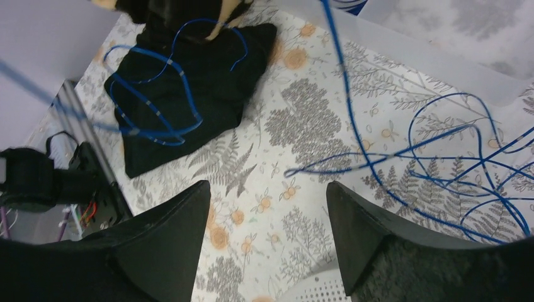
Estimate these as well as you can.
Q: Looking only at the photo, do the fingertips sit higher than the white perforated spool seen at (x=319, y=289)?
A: yes
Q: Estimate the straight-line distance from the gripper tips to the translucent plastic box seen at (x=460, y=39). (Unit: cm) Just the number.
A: 25.1
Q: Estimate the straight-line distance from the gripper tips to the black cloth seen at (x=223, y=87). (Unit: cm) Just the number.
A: 22.5
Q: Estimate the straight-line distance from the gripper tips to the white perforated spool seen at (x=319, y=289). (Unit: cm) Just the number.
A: 12.3
